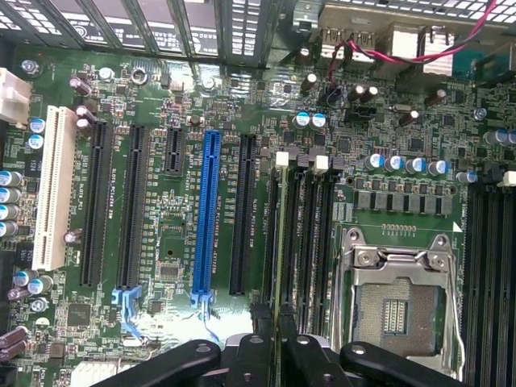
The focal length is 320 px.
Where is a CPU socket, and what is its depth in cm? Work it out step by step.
Location: (399, 306)
Opposite edges: (332, 296), (456, 305)
Apparent span = √((456 - 332)² + (305 - 296)²) = 124 px
Actual span ≈ 7.7 cm
Distance from the camera = focal length × actual span / apparent span = 320 × 7.7 / 124 = 19.9 cm
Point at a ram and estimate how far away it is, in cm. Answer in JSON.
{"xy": [280, 243], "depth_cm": 17.6}
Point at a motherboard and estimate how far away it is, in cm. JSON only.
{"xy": [162, 267], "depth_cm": 18.1}
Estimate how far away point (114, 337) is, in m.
0.178
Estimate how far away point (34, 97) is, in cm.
17.8
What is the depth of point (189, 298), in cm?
18.2
